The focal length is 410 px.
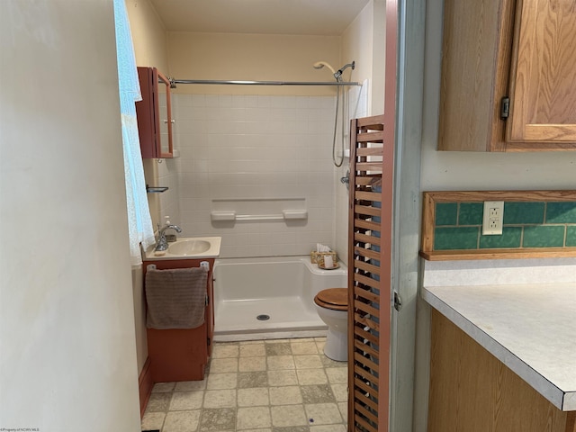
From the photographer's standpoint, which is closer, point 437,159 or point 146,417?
point 437,159

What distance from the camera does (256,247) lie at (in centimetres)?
412

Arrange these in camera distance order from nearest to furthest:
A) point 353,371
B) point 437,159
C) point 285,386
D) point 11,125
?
point 11,125 → point 437,159 → point 353,371 → point 285,386

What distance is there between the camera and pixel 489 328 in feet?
3.44

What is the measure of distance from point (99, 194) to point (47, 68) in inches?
14.8

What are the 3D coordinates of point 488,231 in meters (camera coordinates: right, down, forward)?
(0.65, 0.05, 1.34)

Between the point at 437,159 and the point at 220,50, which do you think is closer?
the point at 437,159

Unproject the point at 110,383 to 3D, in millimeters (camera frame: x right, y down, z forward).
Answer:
(-515, 486, 1191)

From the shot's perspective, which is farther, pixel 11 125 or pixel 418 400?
pixel 418 400

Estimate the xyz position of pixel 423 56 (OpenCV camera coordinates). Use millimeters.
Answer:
(415, -490, 1262)

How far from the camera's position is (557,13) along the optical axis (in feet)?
3.34

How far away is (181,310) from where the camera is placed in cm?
248

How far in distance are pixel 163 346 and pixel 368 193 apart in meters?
1.64

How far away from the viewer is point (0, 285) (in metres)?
0.67

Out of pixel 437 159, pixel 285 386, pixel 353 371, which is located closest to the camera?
pixel 437 159

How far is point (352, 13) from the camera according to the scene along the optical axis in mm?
3307

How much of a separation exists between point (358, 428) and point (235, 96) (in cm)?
303

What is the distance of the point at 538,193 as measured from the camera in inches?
52.4

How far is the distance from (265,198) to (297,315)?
1.18m

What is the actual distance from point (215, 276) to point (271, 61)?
82.3 inches

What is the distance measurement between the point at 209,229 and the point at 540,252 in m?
3.17

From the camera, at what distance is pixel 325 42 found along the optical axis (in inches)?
154

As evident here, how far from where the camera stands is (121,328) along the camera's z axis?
4.30 ft
